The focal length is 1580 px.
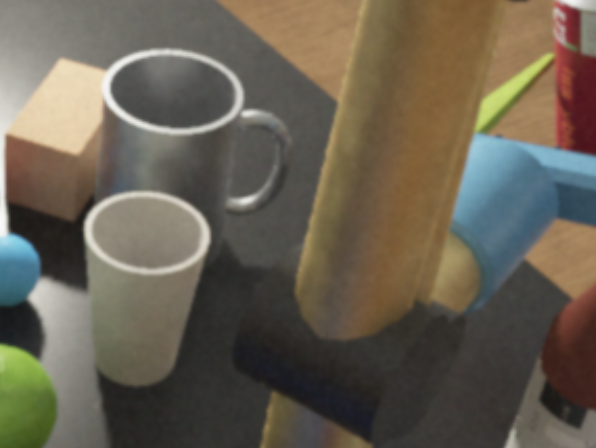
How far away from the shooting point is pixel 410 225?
0.659m

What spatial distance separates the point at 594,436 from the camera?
0.794 m

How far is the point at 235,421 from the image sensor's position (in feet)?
2.954

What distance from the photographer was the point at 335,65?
258.1 cm
